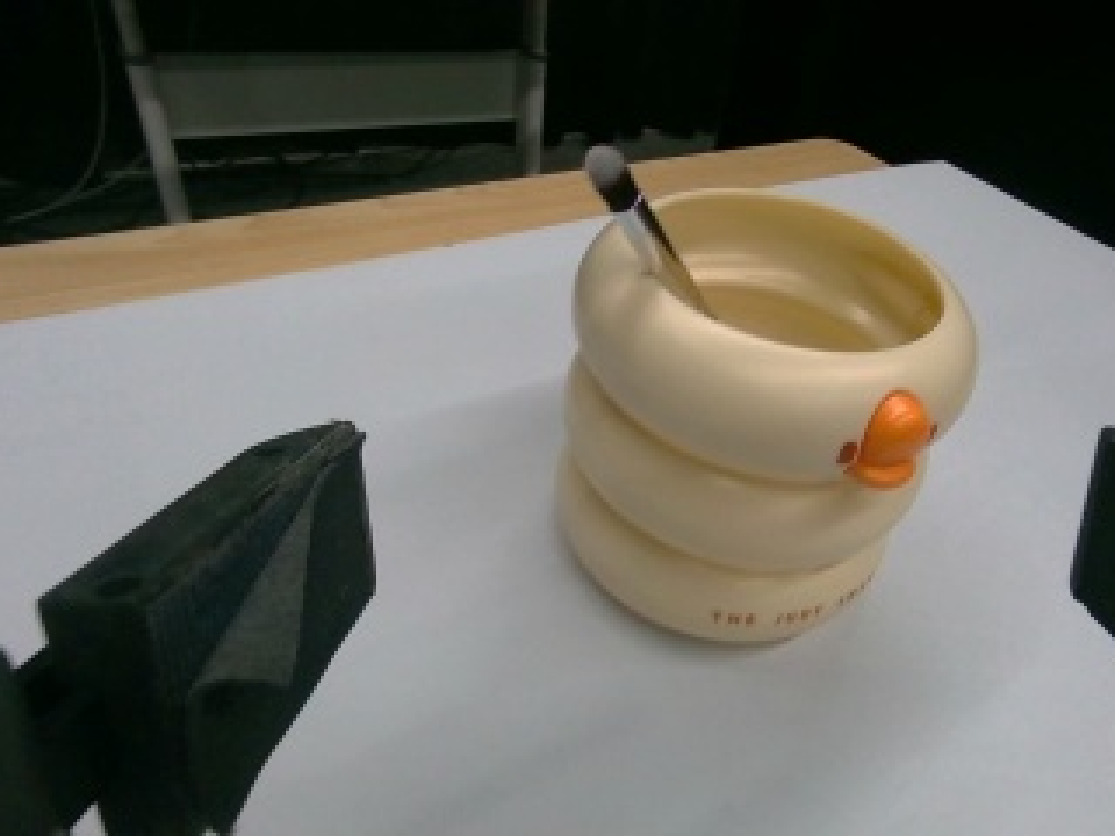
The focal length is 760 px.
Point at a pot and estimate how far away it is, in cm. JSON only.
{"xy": [761, 433], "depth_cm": 15.9}
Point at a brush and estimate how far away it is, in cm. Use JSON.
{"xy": [646, 221], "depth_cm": 16.1}
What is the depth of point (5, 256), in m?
0.34
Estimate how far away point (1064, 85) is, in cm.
91.7
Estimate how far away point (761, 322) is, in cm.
23.9
